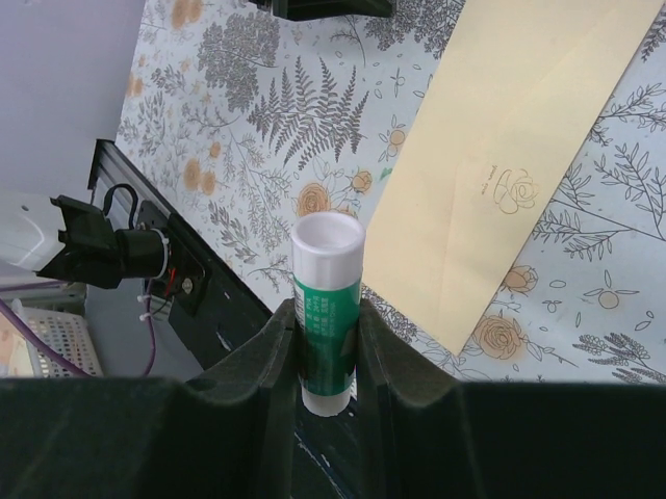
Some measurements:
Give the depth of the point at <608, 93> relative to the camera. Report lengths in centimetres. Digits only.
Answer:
21.3
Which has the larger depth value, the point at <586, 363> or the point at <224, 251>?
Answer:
point at <224, 251>
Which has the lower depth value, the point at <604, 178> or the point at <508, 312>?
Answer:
point at <604, 178>
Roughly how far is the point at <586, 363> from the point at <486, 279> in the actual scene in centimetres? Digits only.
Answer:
7.0
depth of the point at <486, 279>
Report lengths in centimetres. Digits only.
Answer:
25.7
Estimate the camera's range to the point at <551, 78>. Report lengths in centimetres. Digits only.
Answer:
23.1
